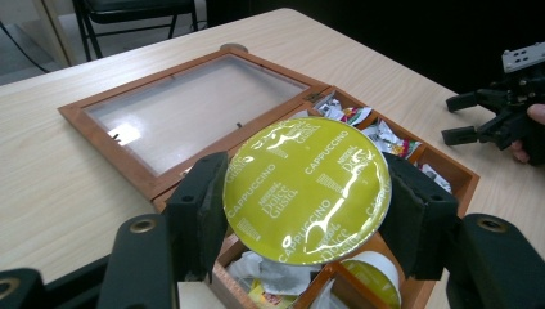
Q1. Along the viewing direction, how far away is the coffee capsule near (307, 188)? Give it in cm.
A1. 8.5 cm

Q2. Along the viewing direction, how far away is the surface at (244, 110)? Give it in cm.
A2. 35.7 cm

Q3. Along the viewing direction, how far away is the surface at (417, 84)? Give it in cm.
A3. 51.0 cm

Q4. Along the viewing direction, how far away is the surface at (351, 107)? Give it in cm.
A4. 34.8 cm

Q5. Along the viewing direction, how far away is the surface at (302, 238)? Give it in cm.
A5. 7.8 cm

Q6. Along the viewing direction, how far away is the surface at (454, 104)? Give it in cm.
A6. 45.3 cm

